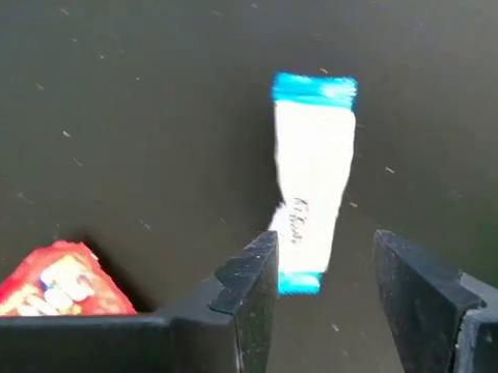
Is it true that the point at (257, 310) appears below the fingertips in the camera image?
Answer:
yes
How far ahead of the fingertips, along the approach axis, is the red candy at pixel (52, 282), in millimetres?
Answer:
33 mm
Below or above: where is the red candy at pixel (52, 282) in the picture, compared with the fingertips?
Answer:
below
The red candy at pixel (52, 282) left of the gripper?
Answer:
yes
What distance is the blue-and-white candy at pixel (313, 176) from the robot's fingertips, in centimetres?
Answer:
3 cm
